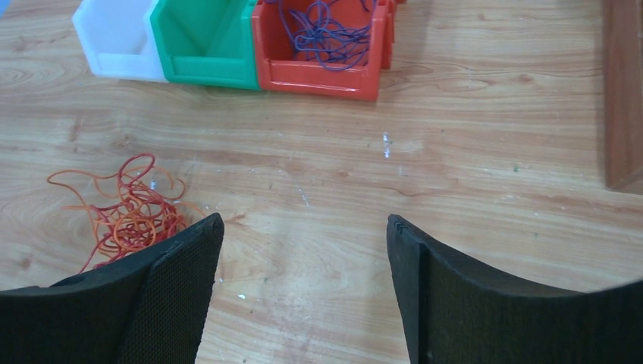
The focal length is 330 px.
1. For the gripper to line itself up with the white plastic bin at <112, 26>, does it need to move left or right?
left
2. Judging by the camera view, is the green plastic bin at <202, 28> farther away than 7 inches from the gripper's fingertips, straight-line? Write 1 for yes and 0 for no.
1
